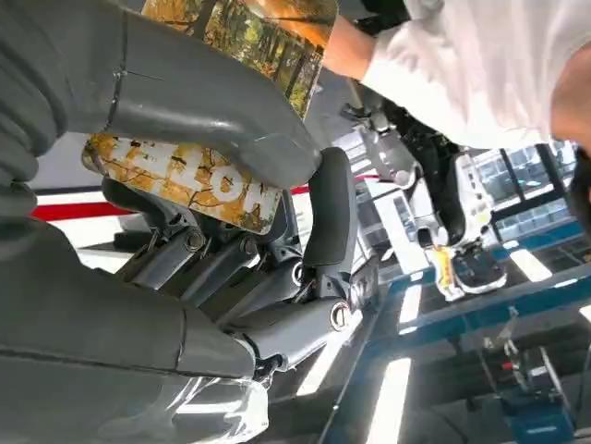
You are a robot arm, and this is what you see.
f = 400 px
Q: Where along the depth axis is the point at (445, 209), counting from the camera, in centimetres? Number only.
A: 172.5
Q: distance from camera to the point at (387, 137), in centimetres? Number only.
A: 169.9
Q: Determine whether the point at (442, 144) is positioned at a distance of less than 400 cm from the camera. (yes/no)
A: Yes.
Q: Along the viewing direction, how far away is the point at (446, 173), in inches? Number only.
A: 68.9
